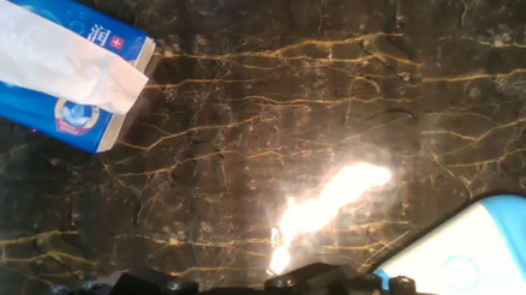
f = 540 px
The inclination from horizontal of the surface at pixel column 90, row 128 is 3°.
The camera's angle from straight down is 5°.
